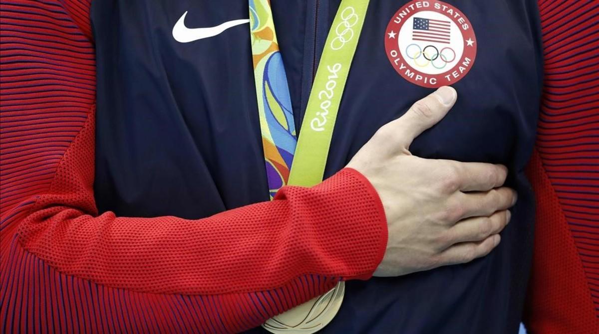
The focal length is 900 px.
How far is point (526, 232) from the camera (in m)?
0.961
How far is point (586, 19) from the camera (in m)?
0.877
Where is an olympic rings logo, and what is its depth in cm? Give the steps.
Position in the image: (430, 56)
Edge pixels: (405, 53), (454, 58)
Apparent size = √((454 − 405)² + (58 − 53)²) = 49 px
Real size ≈ 4.8 cm
Depth = focal length × real size ÷ apparent size = 900 × 4.8 ÷ 49 = 88.2 cm
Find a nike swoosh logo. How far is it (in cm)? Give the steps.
Position in the image: (200, 32)
Edge pixels: (172, 33), (249, 21)
Apparent size = √((249 − 172)² + (33 − 21)²) = 78 px
Real size ≈ 7.7 cm
Depth = focal length × real size ÷ apparent size = 900 × 7.7 ÷ 78 = 88.8 cm
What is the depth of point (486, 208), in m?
0.905
